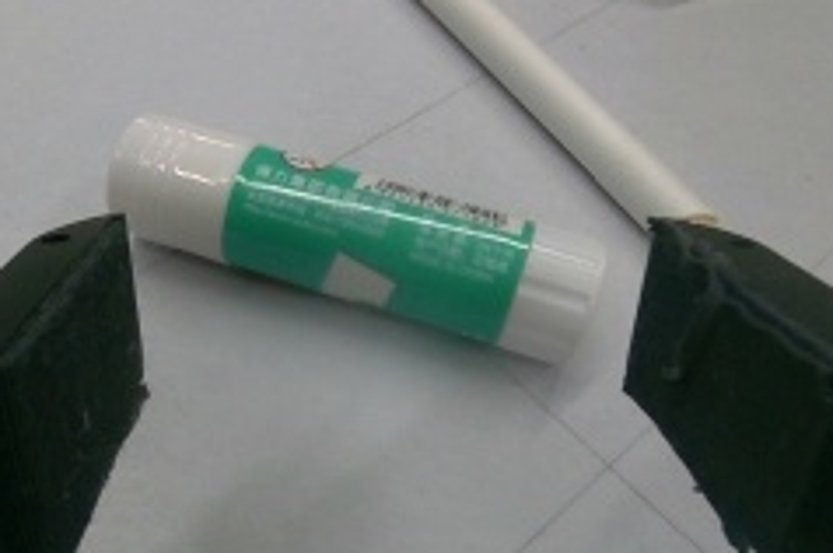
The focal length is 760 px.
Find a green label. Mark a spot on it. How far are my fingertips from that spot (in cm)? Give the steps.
Where the fingertips would meet: pixel (369, 306), depth ≈ 10.8 cm
Green label: pixel (376, 243), depth ≈ 14.1 cm
Ahead = object depth - fingertip depth = 14.1 - 10.8 = 3.3 cm
Right of the fingertips ≈ 0.3 cm
Down from the fingertips ≈ -1.3 cm
Straight-line distance = √(ahead² + right² + down²) = √(3.3² + 0.3² + (-1.3)²) = 3.6 cm
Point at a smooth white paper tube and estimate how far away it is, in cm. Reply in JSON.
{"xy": [631, 173], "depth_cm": 17.0}
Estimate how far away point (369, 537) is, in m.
0.13
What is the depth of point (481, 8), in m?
0.20
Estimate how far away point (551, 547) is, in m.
0.13
